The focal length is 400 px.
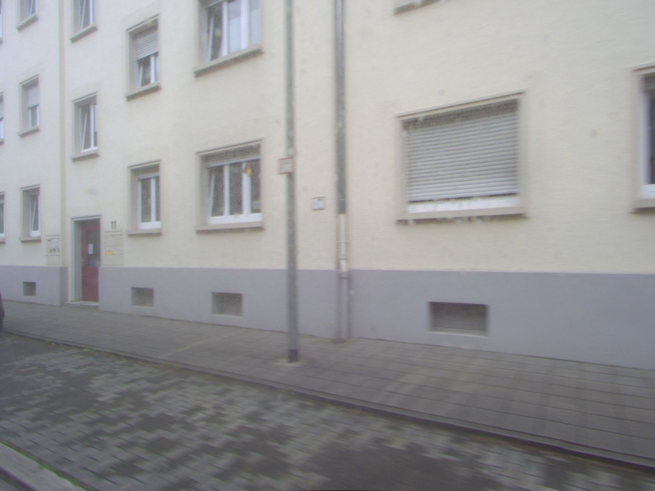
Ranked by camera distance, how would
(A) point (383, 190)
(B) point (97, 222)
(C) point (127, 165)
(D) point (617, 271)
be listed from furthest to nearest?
1. (B) point (97, 222)
2. (C) point (127, 165)
3. (A) point (383, 190)
4. (D) point (617, 271)

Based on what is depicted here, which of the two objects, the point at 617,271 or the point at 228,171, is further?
the point at 228,171

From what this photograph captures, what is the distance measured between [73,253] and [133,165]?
11.8 feet

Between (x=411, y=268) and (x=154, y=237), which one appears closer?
(x=411, y=268)

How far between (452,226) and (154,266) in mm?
6568

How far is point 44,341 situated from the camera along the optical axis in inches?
288

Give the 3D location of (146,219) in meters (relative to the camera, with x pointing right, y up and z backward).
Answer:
(-4.28, 0.59, -9.66)

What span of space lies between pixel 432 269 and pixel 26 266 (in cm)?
1231

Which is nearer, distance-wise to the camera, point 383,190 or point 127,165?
point 383,190

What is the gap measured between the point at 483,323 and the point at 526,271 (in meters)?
0.93

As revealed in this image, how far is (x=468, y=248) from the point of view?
5.54m

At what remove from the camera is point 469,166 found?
567 centimetres

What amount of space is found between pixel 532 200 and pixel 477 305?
1498 mm

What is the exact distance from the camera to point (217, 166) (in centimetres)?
821

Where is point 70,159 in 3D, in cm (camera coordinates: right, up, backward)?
(-706, 227, -1131)

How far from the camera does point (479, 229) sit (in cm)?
546

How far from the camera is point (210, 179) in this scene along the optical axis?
8492mm

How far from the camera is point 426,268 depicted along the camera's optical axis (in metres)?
5.85

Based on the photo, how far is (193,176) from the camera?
8352 millimetres

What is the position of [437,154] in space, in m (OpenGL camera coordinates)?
(1.64, 1.31, -5.95)

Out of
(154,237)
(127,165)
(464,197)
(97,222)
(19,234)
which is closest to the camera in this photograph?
(464,197)

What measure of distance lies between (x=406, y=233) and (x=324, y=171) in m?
1.68

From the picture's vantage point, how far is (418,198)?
608cm
